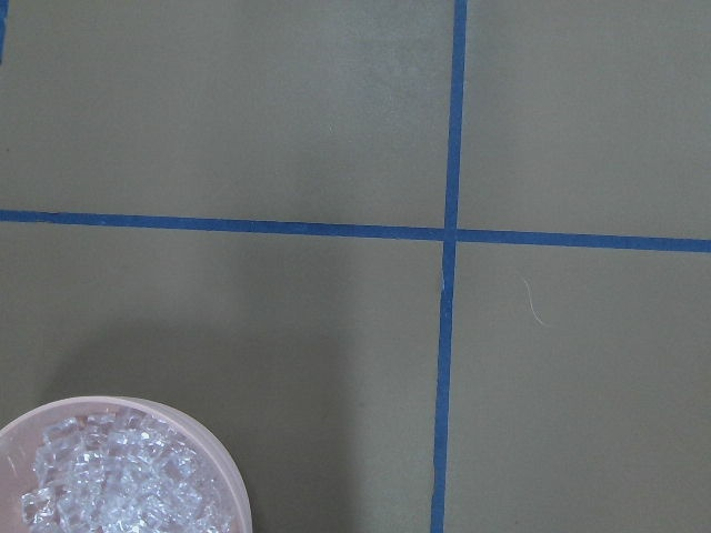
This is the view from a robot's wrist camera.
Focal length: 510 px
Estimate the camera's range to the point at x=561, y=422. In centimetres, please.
40.1cm
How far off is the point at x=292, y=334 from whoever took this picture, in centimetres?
42.0cm
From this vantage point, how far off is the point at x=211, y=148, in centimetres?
43.5cm
